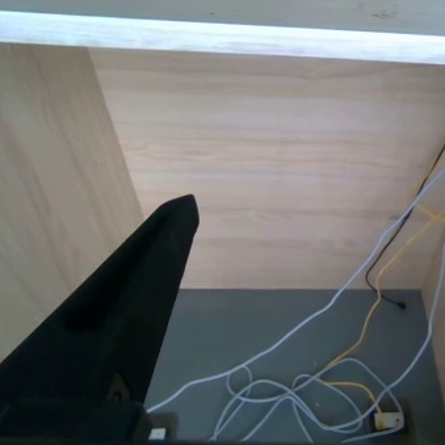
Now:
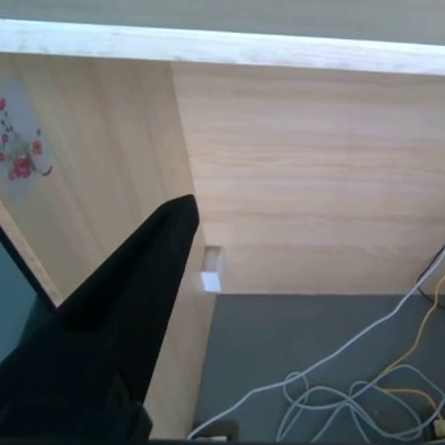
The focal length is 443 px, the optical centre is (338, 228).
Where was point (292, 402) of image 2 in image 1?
[233, 395]
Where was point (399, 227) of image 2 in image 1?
[341, 221]
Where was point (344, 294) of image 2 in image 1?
[296, 288]
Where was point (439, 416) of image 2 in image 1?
[377, 409]
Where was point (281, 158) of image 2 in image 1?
[213, 150]
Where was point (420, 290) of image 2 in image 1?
[370, 285]
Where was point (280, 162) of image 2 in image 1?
[213, 154]
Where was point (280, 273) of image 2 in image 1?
[229, 267]
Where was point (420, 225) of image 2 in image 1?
[362, 218]
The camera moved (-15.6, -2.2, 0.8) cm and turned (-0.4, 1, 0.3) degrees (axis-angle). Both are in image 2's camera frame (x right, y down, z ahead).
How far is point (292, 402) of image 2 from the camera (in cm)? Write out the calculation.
In image 1: (233, 395)
Lens distortion: small
Without the rotation = (233, 395) rotated by (0.4, -1, -0.3) degrees = (226, 393)
Shift in x = 226 − 292 = -66 px
Pixels from centre = 226 − 338 = -112 px
Depth = (focal length × move right − pixels from centre × move ahead) / shift = (443 × (-15.6) − (-112) × 0.8) / (-66) = (-6910.8 − (-89.6)) / (-66) = -6821.2 / (-66) = 103.4 cm
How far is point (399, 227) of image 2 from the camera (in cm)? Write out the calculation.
In image 1: (341, 221)
Lens distortion: small
Without the rotation = (341, 221) rotated by (0.4, -1, -0.3) degrees = (333, 218)
Shift in x = 333 − 399 = -66 px
Pixels from centre = 333 − 338 = -5 px
Depth = (focal length × move right − pixels from centre × move ahead) / shift = (443 × (-15.6) − (-5) × 0.8) / (-66) = (-6910.8 − (-4)) / (-66) = -6906.8 / (-66) = 104.6 cm
